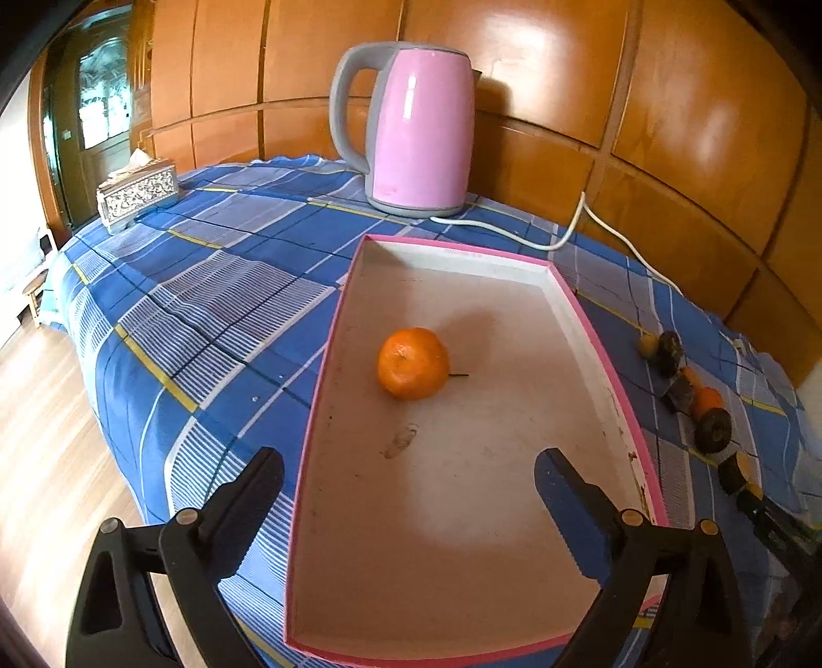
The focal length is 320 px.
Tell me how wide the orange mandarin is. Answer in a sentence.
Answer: The real width of the orange mandarin is roughly 4.1 centimetres.
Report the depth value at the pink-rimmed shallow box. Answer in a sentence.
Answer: By my estimate, the pink-rimmed shallow box is 21.0 centimetres from the camera.
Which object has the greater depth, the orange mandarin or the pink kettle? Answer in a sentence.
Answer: Of the orange mandarin and the pink kettle, the one farther from the camera is the pink kettle.
